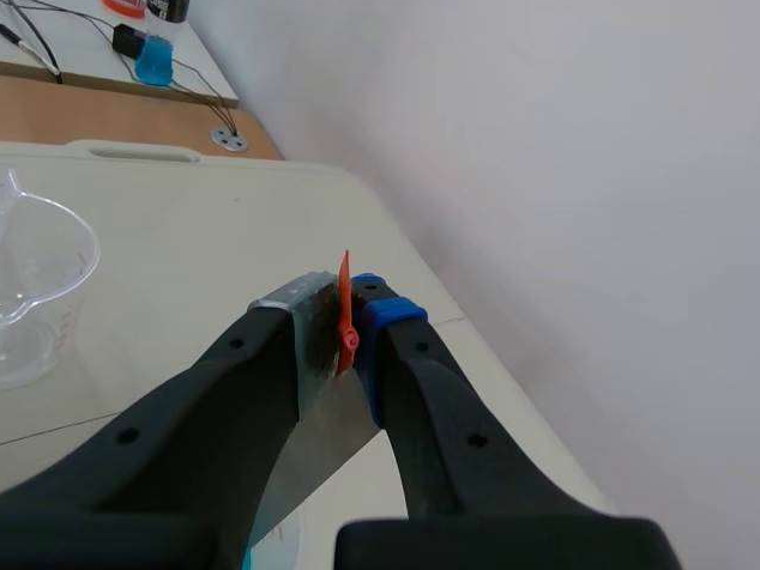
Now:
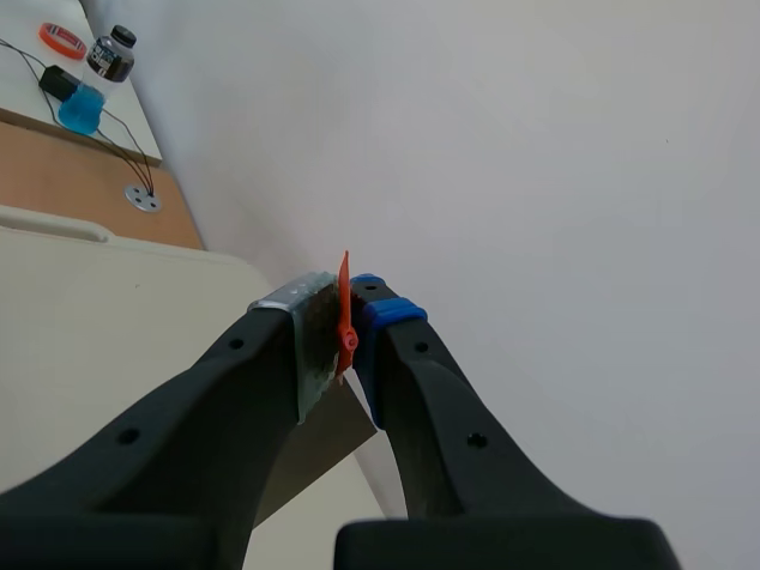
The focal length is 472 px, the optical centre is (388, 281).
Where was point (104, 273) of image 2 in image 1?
[203, 191]
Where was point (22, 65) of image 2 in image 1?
[93, 32]
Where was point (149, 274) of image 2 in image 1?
[246, 189]
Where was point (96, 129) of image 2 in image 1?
[171, 80]
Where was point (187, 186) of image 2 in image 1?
[267, 120]
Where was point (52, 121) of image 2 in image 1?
[131, 79]
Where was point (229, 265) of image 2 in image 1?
[323, 173]
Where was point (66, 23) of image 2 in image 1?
out of view
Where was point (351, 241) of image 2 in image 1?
[446, 129]
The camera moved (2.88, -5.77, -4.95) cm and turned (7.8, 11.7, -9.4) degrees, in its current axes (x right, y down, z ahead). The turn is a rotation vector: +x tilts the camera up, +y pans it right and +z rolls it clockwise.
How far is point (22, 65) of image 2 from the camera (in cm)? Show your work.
Same point in image 1: (93, 32)
Lens distortion: too large to triangulate
Depth ~ 91.7 cm
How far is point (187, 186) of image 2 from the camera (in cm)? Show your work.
Same point in image 1: (267, 120)
Lens distortion: small
Corrected for the turn = (267, 120) rotated by (-7.8, -11.7, 9.4) degrees = (189, 154)
Parallax in y = 154 - 186 = -32 px
Pixels from centre = 154 - 281 = -127 px
Depth = (focal length * move down - pixels from centre * move ahead) / parallax = (472 * (-5.77) - (-127) * (-4.95)) / (-32) = (-2723.44 - 628.65) / (-32) = -3352.09 / (-32) = 104.8 cm
